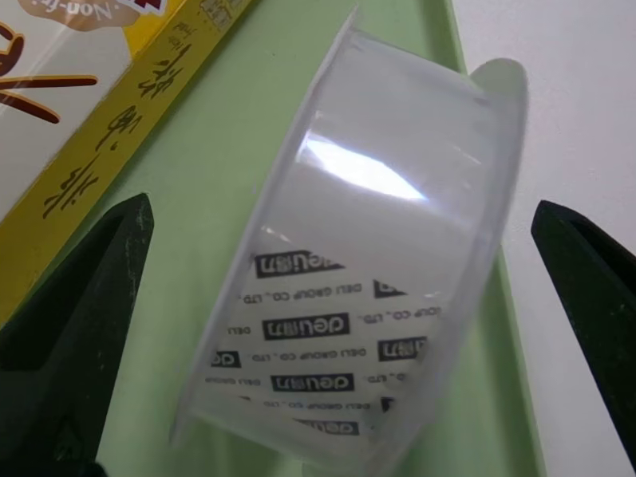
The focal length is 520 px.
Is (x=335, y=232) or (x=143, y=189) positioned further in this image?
(x=143, y=189)

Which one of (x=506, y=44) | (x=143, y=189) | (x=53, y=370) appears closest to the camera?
(x=53, y=370)

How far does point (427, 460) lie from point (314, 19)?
159mm

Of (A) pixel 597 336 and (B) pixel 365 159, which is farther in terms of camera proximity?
(A) pixel 597 336

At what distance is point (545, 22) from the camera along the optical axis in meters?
0.205

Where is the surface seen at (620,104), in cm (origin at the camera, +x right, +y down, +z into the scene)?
(11.8, -5.2, 20.2)

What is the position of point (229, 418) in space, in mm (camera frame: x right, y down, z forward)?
(-16, 33, 93)

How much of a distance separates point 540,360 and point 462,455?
0.139 ft

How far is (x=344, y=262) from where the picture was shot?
0.076 meters

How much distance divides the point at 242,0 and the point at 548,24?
0.124 metres

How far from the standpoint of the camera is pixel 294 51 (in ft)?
0.614

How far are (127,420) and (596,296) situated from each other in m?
0.134

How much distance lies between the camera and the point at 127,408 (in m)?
0.158

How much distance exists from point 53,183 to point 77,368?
0.066 meters

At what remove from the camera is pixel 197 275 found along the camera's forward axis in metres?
0.168

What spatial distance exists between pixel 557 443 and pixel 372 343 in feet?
0.425

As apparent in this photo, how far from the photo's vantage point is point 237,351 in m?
0.082

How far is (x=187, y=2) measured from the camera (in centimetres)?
13.3

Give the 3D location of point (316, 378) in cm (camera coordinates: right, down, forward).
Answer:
(0.0, 2.2, 8.2)

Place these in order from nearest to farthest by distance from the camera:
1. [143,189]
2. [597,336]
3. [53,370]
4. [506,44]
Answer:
[53,370]
[597,336]
[143,189]
[506,44]

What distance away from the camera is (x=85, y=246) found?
0.316 ft

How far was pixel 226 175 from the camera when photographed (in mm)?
175

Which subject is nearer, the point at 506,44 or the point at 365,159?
the point at 365,159
